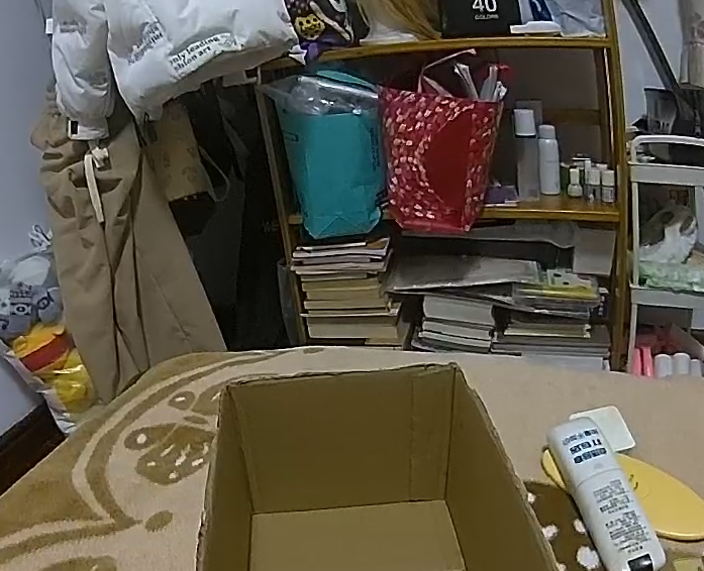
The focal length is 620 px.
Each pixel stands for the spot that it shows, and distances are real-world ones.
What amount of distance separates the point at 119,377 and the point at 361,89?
0.751 m

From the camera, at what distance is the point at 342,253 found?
4.024 feet

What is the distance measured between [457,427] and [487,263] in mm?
914

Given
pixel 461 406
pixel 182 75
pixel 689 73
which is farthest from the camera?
pixel 689 73

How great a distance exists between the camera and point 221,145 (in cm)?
133.0

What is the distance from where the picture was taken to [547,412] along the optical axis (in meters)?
0.520

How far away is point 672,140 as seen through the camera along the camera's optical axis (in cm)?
99.9

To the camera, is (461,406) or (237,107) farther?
(237,107)

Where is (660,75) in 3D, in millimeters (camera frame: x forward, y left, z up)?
(1211, -693, 489)

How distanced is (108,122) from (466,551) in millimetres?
1011

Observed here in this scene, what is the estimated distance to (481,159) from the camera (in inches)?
42.18

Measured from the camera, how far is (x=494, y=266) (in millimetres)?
1238

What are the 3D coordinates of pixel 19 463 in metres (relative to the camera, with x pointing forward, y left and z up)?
(1.211, 0.741, -0.384)

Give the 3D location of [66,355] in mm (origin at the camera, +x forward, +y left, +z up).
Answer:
(1179, 583, -132)

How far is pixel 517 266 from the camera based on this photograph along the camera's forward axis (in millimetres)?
1232

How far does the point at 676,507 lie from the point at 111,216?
1.058 meters

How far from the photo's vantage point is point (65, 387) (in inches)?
46.65

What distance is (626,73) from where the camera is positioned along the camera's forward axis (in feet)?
4.057

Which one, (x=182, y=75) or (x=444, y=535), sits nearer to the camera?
(x=444, y=535)

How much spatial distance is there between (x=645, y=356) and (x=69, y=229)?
1.200m

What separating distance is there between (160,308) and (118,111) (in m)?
0.413

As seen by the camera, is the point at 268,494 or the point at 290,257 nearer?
the point at 268,494

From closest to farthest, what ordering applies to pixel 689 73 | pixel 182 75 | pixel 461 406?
pixel 461 406, pixel 182 75, pixel 689 73
